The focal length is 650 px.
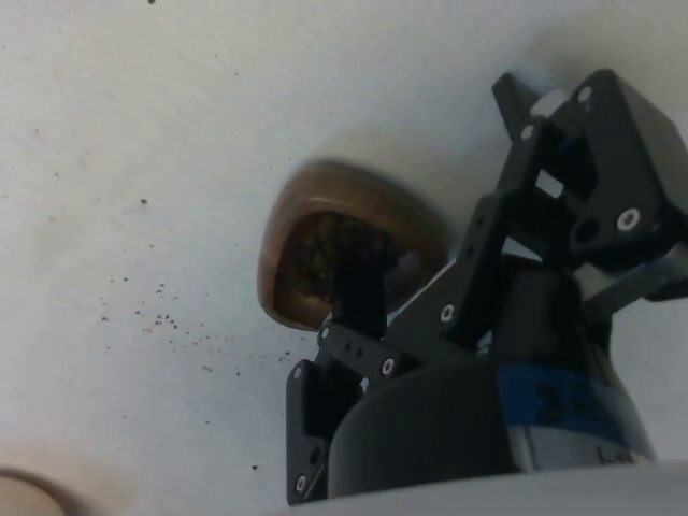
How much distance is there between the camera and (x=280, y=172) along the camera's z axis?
267 mm

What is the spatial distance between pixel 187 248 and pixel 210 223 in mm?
22

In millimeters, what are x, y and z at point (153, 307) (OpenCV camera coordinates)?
(-100, 20, 339)

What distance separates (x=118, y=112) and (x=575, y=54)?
6.62 inches

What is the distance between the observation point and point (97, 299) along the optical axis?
1.109 ft

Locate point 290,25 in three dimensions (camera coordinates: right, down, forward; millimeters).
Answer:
(-19, -83, 222)

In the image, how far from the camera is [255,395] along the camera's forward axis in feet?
1.276

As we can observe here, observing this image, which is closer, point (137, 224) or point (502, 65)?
point (502, 65)

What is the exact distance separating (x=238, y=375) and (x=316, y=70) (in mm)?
201

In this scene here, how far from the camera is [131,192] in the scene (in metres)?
0.283

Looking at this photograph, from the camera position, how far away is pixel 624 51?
0.715ft

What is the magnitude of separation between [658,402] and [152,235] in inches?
10.92

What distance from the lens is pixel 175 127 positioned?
257 mm

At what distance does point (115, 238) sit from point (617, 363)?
0.255 meters

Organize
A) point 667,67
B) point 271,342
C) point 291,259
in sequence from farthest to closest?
point 271,342, point 291,259, point 667,67

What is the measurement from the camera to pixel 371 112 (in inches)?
9.58

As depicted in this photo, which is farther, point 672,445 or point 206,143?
point 672,445

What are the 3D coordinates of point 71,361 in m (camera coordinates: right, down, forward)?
(-0.159, 0.053, 0.381)

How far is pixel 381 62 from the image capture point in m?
0.229

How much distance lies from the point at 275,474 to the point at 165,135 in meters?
0.280

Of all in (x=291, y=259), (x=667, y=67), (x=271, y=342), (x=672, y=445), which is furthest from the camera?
(x=672, y=445)

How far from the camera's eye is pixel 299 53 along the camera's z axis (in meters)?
0.229

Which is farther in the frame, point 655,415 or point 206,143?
point 655,415
